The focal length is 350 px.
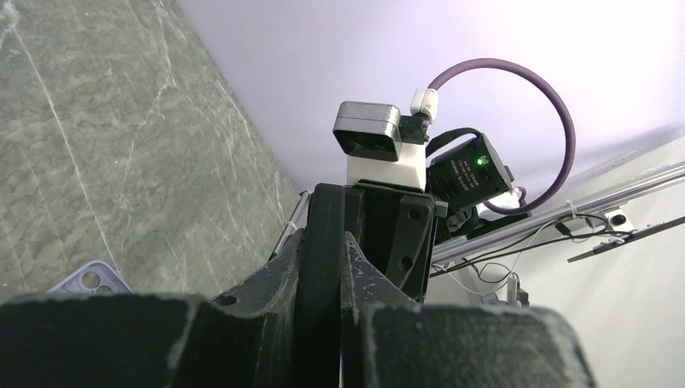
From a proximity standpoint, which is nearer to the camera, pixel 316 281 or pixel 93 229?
pixel 316 281

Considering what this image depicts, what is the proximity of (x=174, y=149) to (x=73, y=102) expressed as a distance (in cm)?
13.6

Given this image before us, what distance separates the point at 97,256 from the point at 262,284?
0.335 m

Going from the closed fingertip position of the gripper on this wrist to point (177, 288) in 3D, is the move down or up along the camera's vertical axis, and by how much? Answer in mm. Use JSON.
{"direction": "down", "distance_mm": 91}

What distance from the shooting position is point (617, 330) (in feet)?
3.666

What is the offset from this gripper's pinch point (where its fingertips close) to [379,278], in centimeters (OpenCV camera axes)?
(1.6, 0.4, -5.7)

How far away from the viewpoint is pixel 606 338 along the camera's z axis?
1.135m

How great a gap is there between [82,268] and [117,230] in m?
0.065

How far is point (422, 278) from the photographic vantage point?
0.246 m

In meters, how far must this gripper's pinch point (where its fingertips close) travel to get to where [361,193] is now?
0.097

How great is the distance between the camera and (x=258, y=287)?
8.5 centimetres

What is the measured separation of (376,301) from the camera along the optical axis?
7.7 cm

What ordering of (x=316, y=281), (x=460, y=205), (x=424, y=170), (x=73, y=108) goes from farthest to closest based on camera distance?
(x=73, y=108)
(x=460, y=205)
(x=424, y=170)
(x=316, y=281)

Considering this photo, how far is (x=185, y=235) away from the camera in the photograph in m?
0.452

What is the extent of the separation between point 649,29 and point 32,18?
97.7cm

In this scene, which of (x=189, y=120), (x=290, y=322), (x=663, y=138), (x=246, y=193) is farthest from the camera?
(x=663, y=138)

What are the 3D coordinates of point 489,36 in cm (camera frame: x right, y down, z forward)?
(28.9, -31.2, 67.7)

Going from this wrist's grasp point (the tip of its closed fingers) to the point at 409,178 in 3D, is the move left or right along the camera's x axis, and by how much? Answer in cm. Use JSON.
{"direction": "right", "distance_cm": 5.5}

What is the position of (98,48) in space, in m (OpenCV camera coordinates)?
(-0.315, -0.191, 0.448)

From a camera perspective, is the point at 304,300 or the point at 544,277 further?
the point at 544,277

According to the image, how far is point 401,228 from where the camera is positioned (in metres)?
0.232

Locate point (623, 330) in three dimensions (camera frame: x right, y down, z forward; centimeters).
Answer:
(91.1, 43.3, 111.5)

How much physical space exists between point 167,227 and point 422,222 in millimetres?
336

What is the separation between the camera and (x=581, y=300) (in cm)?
107.5

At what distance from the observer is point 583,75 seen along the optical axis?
0.709 metres

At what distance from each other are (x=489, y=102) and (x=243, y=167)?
0.529m

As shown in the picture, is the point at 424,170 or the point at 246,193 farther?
the point at 246,193
